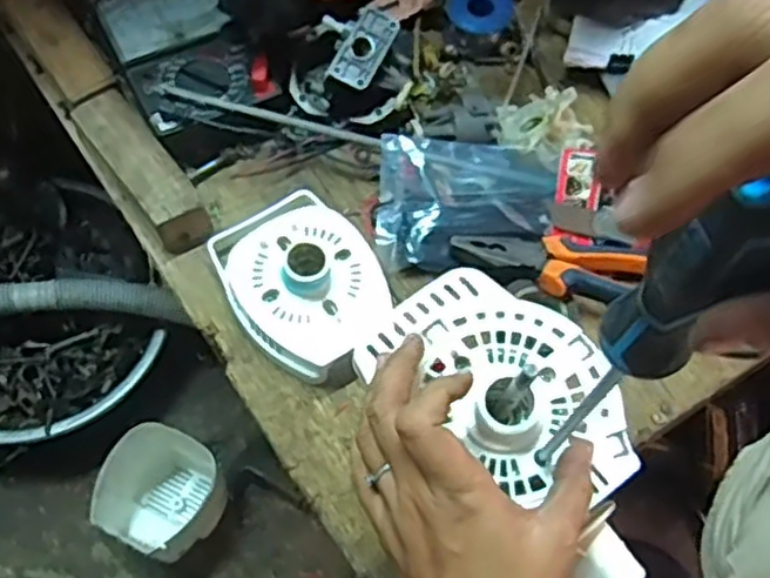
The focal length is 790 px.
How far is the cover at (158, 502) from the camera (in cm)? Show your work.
Edges: (103, 461), (218, 524)
Physical size ≈ 13.2 cm
Apparent size = √((218 − 103)² + (524 − 461)²) = 131 px
Depth = focal length × physical size / apparent size = 790 × 13.2 / 131 = 79.6 cm
